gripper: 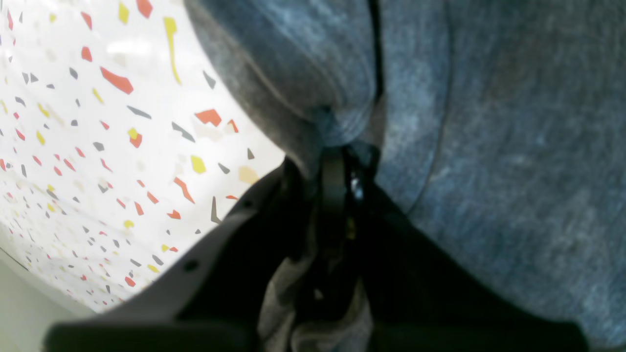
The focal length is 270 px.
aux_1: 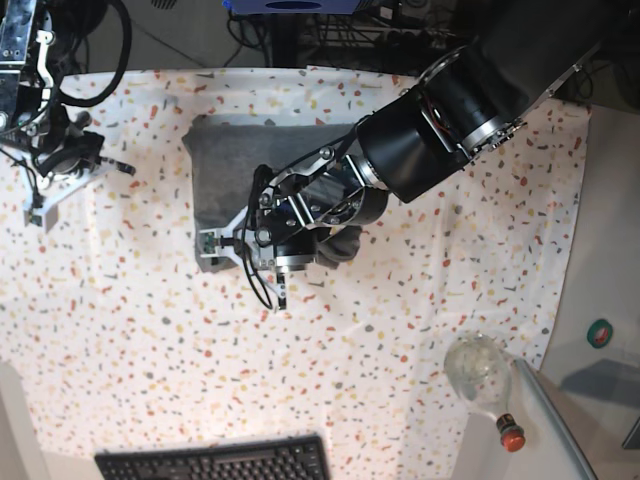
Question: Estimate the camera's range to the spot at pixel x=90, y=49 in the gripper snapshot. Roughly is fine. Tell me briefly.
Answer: Around 14 centimetres.

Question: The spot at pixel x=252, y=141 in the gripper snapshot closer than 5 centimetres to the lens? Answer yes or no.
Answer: No

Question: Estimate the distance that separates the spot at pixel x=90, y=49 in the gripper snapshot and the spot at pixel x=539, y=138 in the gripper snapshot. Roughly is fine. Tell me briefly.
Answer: Around 22 centimetres, point to point.

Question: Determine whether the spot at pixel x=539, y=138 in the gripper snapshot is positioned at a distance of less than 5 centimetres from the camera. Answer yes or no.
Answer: No

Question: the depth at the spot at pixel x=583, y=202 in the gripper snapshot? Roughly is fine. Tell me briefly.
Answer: 10 centimetres from the camera.

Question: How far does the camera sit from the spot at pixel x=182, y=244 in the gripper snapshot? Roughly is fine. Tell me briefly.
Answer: Roughly 22 centimetres.

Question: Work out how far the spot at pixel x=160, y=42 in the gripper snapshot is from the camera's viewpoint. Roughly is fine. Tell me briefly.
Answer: Around 13 centimetres.

